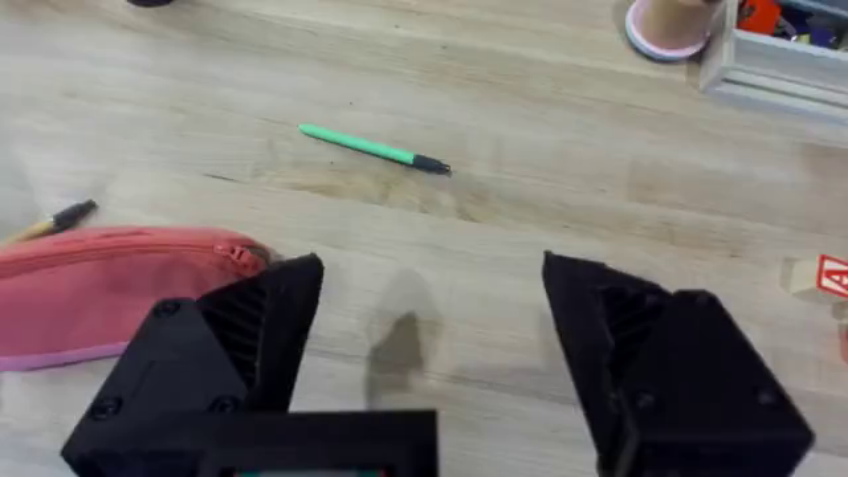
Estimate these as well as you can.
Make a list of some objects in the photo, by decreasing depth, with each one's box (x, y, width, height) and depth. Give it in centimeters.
- white wooden box: [700, 0, 148, 123]; 45.7 cm
- green pen: [298, 125, 154, 50]; 42.9 cm
- wooden letter block: [782, 254, 66, 49]; 38.5 cm
- pink zipper pouch: [0, 228, 269, 143]; 33.2 cm

